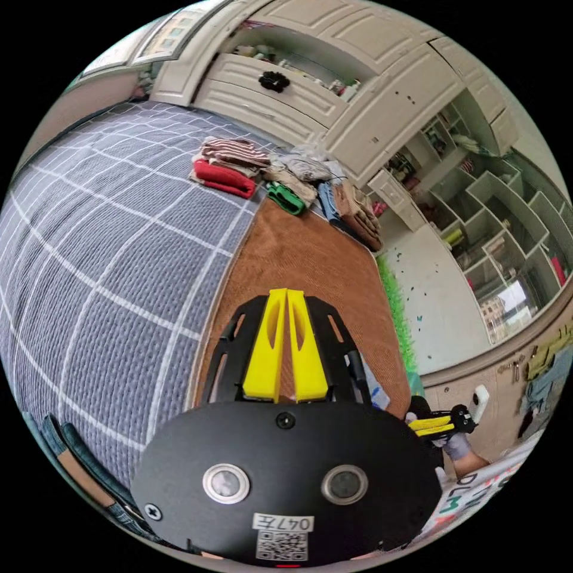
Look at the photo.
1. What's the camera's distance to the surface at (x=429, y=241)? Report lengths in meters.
1.83 meters or so.
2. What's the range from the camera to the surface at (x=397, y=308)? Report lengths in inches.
I'd estimate 82 inches.
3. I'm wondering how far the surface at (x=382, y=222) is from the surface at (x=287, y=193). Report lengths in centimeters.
I get 248 centimeters.
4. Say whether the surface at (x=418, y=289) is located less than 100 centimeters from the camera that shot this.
No
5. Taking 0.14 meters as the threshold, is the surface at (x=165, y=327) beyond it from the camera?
Yes
